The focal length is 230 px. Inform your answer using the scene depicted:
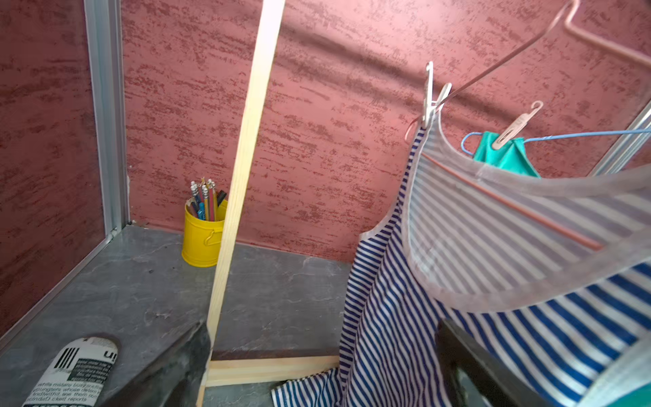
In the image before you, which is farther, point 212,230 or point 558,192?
point 212,230

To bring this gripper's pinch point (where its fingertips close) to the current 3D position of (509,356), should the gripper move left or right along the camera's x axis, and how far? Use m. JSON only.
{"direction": "right", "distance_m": 0.111}

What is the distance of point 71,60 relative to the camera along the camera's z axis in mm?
344

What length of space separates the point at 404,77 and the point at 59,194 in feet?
2.139

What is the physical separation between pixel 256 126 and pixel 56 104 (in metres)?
0.394

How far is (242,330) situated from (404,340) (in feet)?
0.989

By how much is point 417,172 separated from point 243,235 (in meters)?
0.471

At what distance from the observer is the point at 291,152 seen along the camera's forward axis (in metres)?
0.520

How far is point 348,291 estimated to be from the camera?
39.5cm

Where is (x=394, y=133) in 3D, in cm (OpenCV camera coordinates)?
(16.3, -14.8, 52.5)

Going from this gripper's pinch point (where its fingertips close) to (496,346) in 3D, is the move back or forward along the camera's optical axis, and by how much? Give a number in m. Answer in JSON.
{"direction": "forward", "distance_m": 0.051}

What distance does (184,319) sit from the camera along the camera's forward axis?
39.4 centimetres

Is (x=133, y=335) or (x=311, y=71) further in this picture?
(x=311, y=71)

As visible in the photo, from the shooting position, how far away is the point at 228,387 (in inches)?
13.36

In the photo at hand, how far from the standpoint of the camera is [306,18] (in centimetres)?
40.8

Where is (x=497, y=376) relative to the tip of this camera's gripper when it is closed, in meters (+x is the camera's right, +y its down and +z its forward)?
(0.050, -0.004, -0.030)

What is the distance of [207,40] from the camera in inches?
16.02

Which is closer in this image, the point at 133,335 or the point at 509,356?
the point at 509,356

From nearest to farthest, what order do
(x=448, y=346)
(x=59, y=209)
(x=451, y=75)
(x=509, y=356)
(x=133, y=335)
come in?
1. (x=448, y=346)
2. (x=509, y=356)
3. (x=133, y=335)
4. (x=59, y=209)
5. (x=451, y=75)

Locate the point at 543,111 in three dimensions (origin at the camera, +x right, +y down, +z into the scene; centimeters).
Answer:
(53.0, -20.6, 54.9)

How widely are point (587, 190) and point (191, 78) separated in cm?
54.4

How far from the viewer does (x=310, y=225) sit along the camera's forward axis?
2.032 feet

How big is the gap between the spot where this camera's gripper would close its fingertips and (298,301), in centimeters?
44.2

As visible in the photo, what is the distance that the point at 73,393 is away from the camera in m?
0.258

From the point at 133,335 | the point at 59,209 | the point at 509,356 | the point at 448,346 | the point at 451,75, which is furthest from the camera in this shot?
the point at 451,75

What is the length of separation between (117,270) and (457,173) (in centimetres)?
57.1

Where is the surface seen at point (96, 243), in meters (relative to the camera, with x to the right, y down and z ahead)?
(-0.493, 0.085, 0.496)
